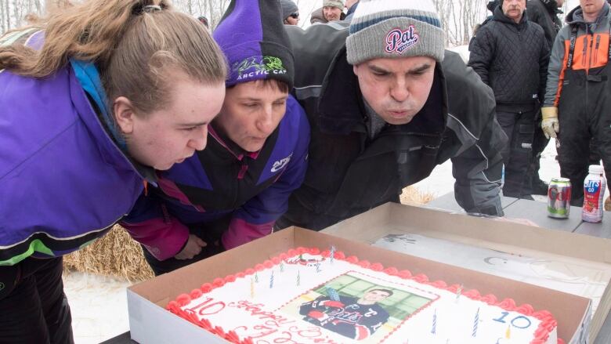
Q1. When you look at this picture and think about how far things are from the camera, which would you say is nearer, the green logo on beanie or the hay bale at pixel (111,258)? Reply in plain English.
A1. The green logo on beanie is in front.

Q2. What distance separates the green soda can from the camera in metres? Reply in plain English.
A2. About 2.25 metres from the camera.

Q3. What's the depth of the bottle label in this frame in metres? Reply in plain English.
A3. It's 2.19 metres away.

Q4. Which is at less depth: the black winter jacket at pixel (395,147) or the spot at (201,81)? Reply in plain English.
A4. The spot at (201,81) sits closer.

Q5. Measure the straight-line distance from the black winter jacket at pixel (395,147) to the spot at (353,140). Answer in metres. Reply in plain English.
A5. They're about 0.11 metres apart.

Q6. How far apart are the bottle label at pixel (593,199) and the green soda can at pixel (559,198) in real space, point to point in metres? Reply in plain English.
A6. 0.10 metres

Q7. Based on this photo, what's the distance between the hay bale at pixel (111,258) and the green logo on beanie at pixel (258,66) in metres? Reply in plain English.
A7. Looks like 1.70 metres.

